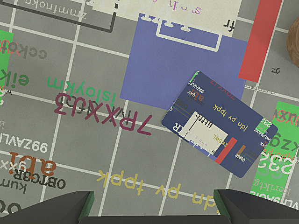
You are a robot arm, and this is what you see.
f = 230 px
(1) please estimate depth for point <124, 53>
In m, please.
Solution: 0.182 m
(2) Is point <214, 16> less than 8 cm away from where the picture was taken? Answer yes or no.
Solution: no
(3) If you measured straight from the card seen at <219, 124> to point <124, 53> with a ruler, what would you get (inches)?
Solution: 3.9 in
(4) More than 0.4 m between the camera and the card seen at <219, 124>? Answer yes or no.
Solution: no
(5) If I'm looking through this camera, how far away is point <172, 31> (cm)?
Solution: 18.2 cm
